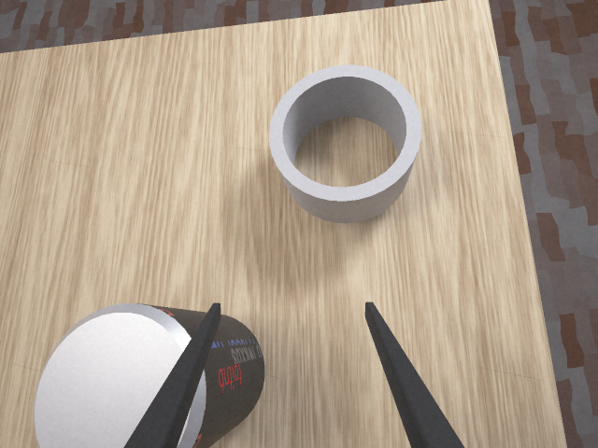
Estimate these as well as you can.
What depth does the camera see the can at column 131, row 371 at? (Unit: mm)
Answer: 151
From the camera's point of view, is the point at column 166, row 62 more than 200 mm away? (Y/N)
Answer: Y.
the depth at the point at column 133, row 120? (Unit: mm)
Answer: 318
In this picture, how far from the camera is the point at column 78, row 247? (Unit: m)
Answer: 0.293
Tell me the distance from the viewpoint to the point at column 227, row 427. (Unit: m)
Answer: 0.189
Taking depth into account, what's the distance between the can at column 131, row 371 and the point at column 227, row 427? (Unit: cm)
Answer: 6.5
